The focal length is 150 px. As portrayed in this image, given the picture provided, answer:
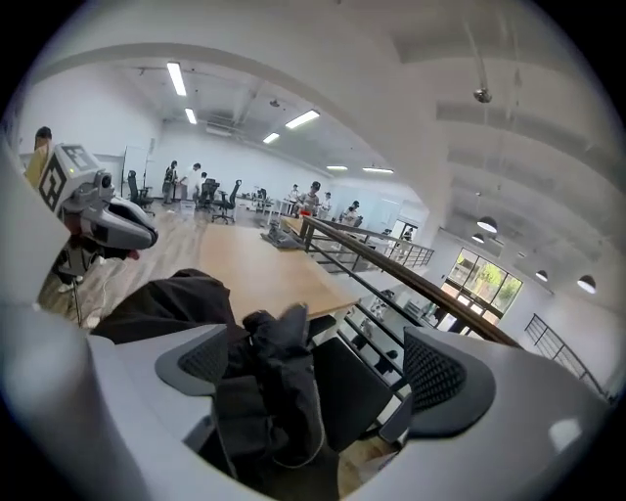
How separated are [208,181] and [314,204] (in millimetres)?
3638

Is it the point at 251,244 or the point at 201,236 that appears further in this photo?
the point at 201,236

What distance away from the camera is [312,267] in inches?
43.49

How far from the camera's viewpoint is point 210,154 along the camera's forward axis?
4426 mm

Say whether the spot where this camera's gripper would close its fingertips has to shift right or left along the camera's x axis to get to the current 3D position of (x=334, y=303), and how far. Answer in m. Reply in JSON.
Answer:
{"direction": "right", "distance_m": 0.122}

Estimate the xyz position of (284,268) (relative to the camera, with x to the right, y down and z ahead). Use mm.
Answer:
(-183, 93, 959)

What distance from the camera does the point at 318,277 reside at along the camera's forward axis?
998mm

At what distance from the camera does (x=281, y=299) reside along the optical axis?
0.673 meters

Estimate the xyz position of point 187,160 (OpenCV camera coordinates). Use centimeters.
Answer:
(-469.8, -352.4, 405.1)

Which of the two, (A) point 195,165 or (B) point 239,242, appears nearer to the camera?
(B) point 239,242

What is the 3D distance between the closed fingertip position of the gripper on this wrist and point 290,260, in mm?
990

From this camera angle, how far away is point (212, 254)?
0.828m

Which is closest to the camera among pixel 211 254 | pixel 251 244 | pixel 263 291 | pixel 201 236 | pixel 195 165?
pixel 263 291

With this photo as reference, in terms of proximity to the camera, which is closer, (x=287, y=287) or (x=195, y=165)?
(x=287, y=287)

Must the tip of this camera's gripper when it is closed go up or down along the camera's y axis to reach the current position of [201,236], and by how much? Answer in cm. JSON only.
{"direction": "up", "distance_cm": 45.9}

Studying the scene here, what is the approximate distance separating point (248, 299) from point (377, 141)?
2225 millimetres

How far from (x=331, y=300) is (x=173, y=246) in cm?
312.1

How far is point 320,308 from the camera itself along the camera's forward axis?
68.9 cm

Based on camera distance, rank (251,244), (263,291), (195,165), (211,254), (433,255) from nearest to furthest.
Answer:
(263,291) → (211,254) → (251,244) → (195,165) → (433,255)

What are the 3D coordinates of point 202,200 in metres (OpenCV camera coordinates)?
(-3.520, -1.754, 4.007)

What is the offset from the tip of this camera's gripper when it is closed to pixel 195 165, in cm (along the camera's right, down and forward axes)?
(-380.0, -294.0, 355.9)

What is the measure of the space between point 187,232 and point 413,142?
190.74 inches

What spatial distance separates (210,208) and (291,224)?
383.8cm

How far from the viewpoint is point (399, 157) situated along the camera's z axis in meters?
1.938

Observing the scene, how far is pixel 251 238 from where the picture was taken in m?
1.260

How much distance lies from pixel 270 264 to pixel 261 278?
6.97 inches

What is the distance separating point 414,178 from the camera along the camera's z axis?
8.192ft
